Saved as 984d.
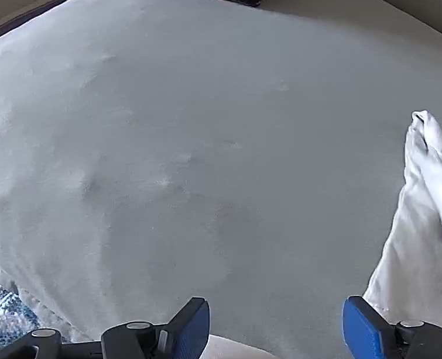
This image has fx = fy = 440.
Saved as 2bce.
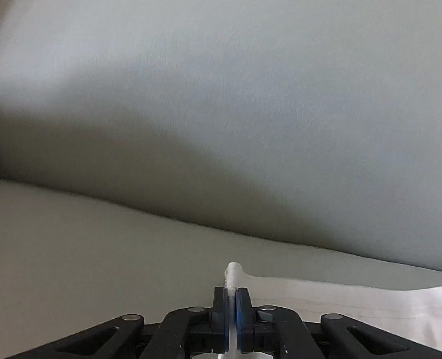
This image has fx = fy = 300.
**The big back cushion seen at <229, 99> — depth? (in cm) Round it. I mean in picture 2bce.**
21 cm

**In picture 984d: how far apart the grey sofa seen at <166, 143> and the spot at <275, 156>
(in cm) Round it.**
8 cm

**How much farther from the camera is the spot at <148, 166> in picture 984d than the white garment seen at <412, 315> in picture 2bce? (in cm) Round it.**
14 cm

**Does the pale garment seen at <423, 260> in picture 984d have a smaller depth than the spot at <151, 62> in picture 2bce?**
no

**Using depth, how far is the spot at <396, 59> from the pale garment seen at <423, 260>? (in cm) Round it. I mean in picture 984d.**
29 cm

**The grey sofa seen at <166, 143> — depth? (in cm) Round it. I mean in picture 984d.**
31 cm

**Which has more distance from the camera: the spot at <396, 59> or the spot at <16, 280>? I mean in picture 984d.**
the spot at <396, 59>

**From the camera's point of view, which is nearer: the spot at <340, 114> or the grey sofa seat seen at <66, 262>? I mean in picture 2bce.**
the grey sofa seat seen at <66, 262>

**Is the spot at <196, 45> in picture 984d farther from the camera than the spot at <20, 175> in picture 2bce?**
yes

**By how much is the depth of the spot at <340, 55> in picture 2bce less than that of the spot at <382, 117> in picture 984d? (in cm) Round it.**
20 cm

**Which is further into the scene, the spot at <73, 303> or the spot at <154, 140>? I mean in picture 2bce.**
the spot at <154, 140>

